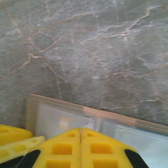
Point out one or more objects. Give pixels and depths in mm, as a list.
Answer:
- card holder [30,106]: 137 mm

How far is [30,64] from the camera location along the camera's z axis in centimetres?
13.1

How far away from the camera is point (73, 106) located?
12.2cm

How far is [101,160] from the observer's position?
5.8 centimetres

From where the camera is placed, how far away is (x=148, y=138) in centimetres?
10.3

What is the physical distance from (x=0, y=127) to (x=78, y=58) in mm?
98

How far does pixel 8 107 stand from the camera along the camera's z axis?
146mm

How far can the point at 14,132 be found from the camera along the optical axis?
12.6 centimetres

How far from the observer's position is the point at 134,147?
0.345ft

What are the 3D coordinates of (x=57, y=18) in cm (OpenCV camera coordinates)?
(-2.3, -5.7, 11.6)

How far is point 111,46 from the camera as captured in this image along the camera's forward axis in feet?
0.35

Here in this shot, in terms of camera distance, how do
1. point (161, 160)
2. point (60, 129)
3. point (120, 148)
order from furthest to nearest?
1. point (60, 129)
2. point (161, 160)
3. point (120, 148)

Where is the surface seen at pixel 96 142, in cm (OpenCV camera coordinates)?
(0.7, 3.0, 7.1)

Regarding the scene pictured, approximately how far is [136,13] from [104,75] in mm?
50

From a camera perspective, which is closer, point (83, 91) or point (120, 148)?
point (120, 148)

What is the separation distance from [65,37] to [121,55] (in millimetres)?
49

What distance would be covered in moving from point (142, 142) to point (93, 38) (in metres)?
0.09
